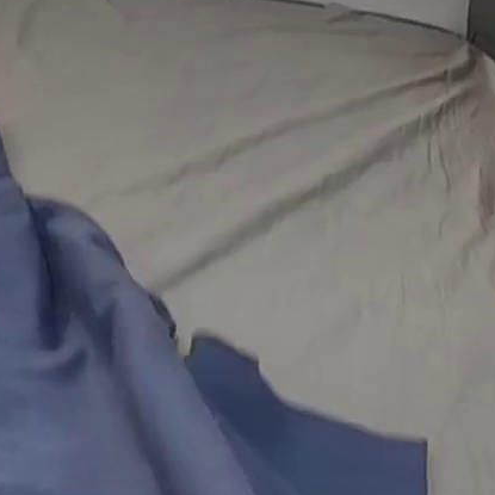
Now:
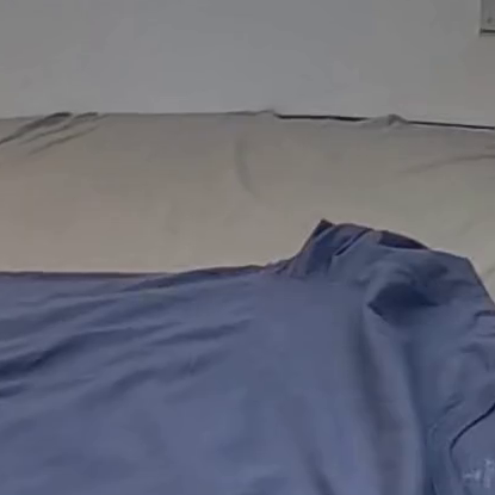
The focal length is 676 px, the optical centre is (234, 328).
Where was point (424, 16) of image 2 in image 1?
out of view
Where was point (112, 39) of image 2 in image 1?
out of view
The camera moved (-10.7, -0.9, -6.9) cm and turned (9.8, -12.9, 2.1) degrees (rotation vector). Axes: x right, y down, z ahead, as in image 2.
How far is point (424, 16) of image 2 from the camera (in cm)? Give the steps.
Match in image 1: out of view, so can't triangulate
Depth ≈ 130.4 cm
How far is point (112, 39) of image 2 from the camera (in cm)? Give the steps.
Match in image 1: out of view, so can't triangulate
Depth ≈ 146.5 cm
